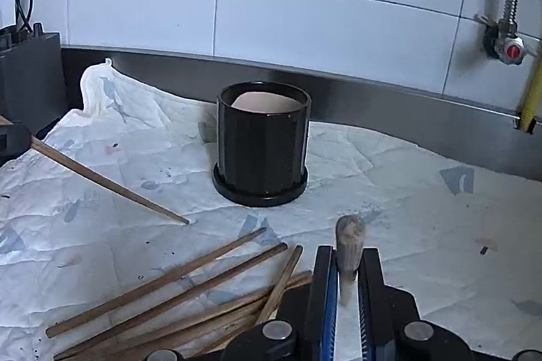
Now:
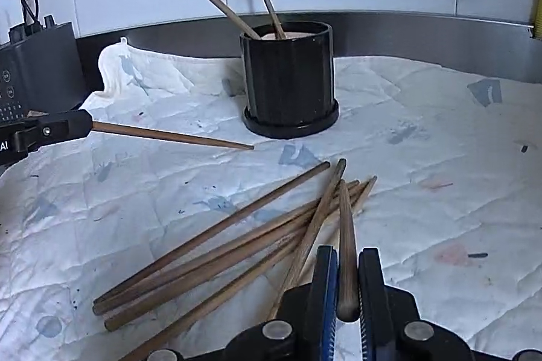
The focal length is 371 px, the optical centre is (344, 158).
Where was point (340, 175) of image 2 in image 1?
[295, 262]
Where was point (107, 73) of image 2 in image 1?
[87, 93]
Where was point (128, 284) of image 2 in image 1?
[86, 345]
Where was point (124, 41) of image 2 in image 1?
[108, 62]
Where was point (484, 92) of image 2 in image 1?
[456, 180]
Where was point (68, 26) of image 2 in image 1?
[56, 36]
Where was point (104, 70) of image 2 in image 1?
[85, 90]
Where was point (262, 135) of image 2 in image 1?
[227, 198]
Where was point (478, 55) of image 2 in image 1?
[458, 139]
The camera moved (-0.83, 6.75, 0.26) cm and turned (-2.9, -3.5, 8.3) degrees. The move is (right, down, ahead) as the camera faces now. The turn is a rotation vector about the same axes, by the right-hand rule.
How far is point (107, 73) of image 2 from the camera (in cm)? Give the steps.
Same point in image 1: (87, 93)
Lens distortion: too large to triangulate
Depth: about 49.9 cm
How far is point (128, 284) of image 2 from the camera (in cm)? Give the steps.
Same point in image 1: (86, 345)
Lens distortion: too large to triangulate
Depth: about 21.9 cm
